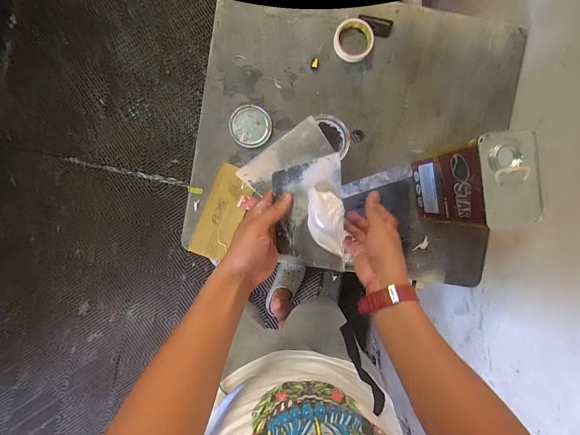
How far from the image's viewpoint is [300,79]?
0.728 meters

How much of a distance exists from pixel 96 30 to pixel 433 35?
1.346 metres

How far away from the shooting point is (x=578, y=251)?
54.0cm

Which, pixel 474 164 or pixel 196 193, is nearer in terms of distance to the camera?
pixel 474 164

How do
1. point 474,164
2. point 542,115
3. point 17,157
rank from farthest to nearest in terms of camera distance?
point 17,157, point 542,115, point 474,164

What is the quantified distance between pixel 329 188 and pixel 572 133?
0.620 meters

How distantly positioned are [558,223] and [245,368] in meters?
0.680

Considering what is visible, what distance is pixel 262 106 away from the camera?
72.2cm

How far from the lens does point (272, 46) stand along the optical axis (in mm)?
719

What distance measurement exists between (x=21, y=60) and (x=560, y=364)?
202.8cm

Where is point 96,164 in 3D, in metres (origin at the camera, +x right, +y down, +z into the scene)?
(-0.854, -0.233, 1.309)

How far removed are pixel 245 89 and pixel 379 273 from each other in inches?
21.58

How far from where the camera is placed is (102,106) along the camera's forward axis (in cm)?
130.3

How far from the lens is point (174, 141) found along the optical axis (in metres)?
1.333

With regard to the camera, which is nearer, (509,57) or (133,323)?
(509,57)

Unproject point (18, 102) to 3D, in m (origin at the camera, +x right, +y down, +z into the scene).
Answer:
(-1.170, -0.495, 1.283)

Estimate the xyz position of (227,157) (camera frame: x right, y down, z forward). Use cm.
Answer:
(-15.1, -14.5, 71.7)

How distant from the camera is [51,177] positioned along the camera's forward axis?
4.327 feet

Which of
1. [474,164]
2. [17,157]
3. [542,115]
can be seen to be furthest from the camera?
[17,157]

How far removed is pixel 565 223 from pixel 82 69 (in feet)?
5.696

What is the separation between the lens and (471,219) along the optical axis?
55.7cm

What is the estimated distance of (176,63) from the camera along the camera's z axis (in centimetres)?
130.9

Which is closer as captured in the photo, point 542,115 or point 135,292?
point 542,115
